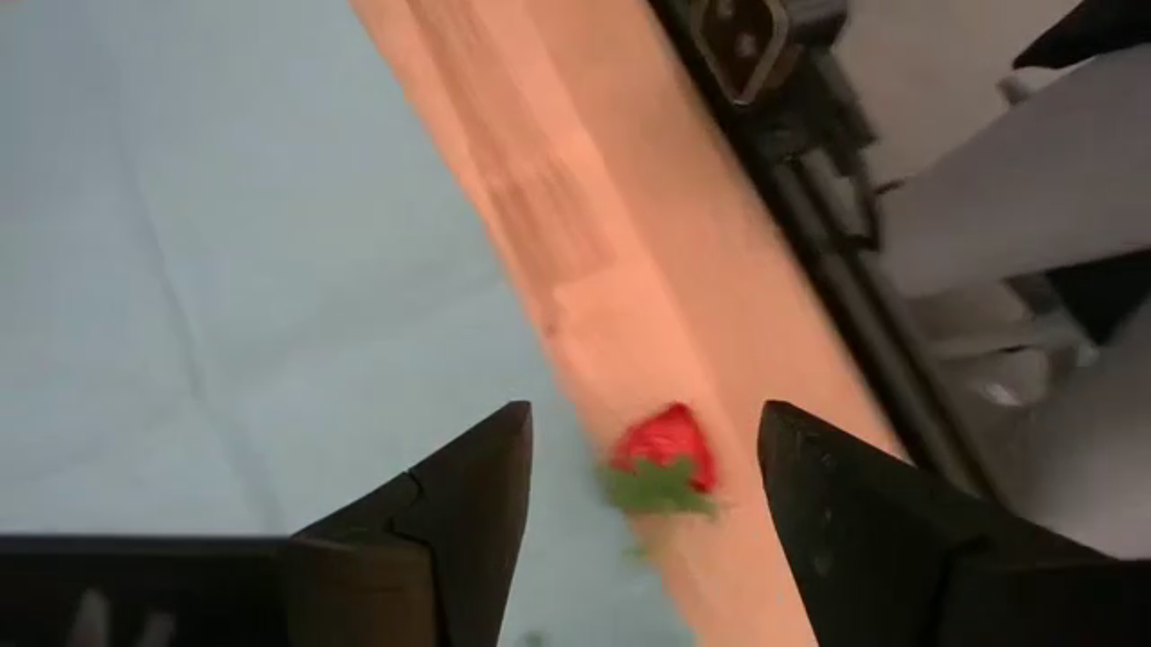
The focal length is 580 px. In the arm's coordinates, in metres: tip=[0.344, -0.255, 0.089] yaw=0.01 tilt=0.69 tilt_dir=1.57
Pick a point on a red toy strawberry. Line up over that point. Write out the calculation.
Red toy strawberry: pixel (657, 475)
Spot straight below the gripper: (614, 471)
Error right in the image ≈ 0.012 m
Error up in the image ≈ -0.002 m
Image right, in the arm's axes = (cos(yaw), sin(yaw)) = (cos(0.01), sin(0.01)) = (1.000, 0.010)
Image up, in the arm's axes = (-sin(yaw), cos(yaw)) = (-0.010, 1.000)
Move = error right × image right + error up × image up = 0.012 × (1.000, 0.010) + (-0.002) × (-0.010, 1.000) = (0.012, -0.002) m
Goal = tip + move = (0.344, -0.255) + (0.012, -0.002) = (0.356, -0.257) m
Distance to move = √(0.012² + (-0.002)²) = 0.012 m
Lined up already (within 0.02 m)? 0.012 < 0.02, so yes
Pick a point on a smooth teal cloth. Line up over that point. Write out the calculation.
Smooth teal cloth: pixel (265, 333)
Spot straight below the gripper: (614, 471)
Error right in the image ≈ -0.121 m
Error up in the image ≈ 0.048 m
Image right, in the arm's axes = (cos(yaw), sin(yaw)) = (cos(0.01), sin(0.01)) = (1.000, 0.010)
Image up, in the arm's axes = (-sin(yaw), cos(yaw)) = (-0.010, 1.000)
Move = error right × image right + error up × image up = -0.121 × (1.000, 0.010) + 0.048 × (-0.010, 1.000) = (-0.121, 0.047) m
Goal = tip + move = (0.344, -0.255) + (-0.121, 0.047) = (0.223, -0.208) m
Distance to move = √((-0.121)² + 0.047²) = 0.130 m
Lined up already (within 0.02 m)? 0.130 ≥ 0.02, so no
